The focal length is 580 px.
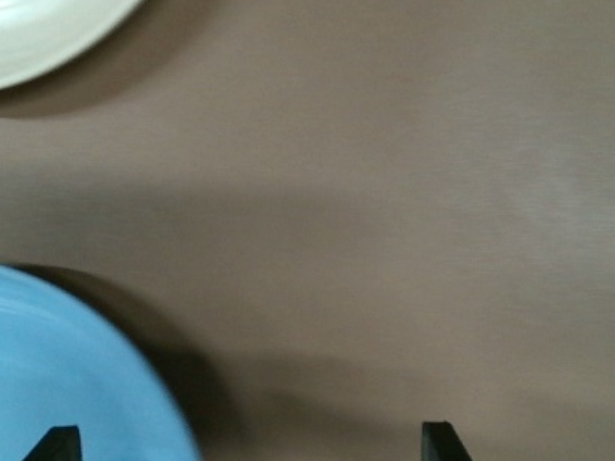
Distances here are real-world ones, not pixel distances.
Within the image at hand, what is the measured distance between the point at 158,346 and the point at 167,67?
0.105 meters

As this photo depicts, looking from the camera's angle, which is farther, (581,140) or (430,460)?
(581,140)

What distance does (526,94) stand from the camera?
20.6 centimetres

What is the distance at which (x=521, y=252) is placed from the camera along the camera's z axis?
0.207 m

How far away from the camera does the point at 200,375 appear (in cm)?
21.7

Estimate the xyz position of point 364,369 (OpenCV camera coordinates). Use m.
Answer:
(0.021, 0.051, 0.212)

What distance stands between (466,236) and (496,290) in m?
0.022

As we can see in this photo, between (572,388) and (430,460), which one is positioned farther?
(572,388)

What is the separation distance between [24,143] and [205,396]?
0.119m

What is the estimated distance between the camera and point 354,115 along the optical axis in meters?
0.210

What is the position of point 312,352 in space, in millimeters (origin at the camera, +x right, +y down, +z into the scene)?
(2, 45, 213)

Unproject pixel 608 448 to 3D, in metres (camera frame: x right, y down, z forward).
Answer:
(0.106, 0.077, 0.207)

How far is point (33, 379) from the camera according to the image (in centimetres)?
21.8

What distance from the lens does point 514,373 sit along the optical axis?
0.684 ft

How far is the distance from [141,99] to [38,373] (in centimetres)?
11.2

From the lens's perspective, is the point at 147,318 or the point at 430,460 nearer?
the point at 430,460

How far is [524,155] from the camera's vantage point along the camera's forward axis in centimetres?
20.6

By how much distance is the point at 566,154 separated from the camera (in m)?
0.205

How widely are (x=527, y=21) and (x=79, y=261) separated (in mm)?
187

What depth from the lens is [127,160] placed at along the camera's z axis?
216 mm

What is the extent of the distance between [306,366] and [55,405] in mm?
97
